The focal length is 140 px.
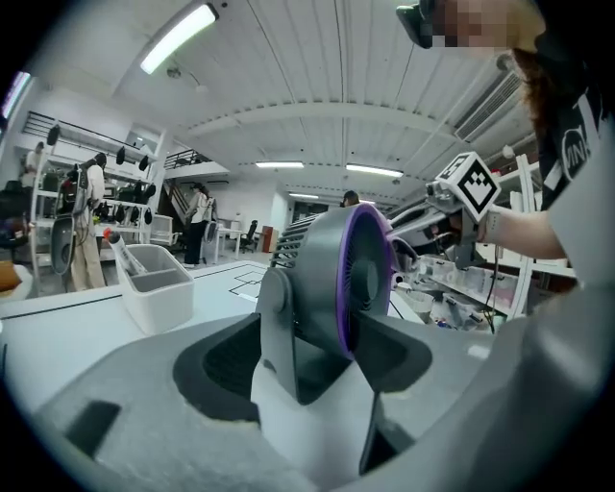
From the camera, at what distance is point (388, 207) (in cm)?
530.7

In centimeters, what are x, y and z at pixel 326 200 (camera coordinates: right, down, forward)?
(67.7, -154.1, 520.7)

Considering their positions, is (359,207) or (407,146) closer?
(359,207)

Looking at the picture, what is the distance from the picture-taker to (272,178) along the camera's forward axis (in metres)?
4.62

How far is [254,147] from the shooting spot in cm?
313.6

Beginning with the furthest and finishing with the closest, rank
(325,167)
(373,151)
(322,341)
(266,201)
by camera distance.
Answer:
1. (266,201)
2. (325,167)
3. (373,151)
4. (322,341)

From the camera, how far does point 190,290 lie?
0.565 feet

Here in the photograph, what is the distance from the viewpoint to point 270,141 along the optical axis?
287.6 cm

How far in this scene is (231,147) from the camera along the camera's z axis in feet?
10.19

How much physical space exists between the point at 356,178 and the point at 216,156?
4.14 metres

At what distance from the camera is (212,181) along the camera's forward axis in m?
4.83

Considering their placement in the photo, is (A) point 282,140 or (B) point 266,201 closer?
(A) point 282,140

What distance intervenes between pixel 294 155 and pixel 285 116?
5.196ft

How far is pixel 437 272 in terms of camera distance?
67.84 inches

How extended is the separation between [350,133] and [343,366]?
3.13 m

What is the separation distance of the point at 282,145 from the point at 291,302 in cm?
374.9

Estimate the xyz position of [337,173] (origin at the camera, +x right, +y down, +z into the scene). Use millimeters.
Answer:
(883, -2030, 4003)

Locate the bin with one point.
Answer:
[159,283]
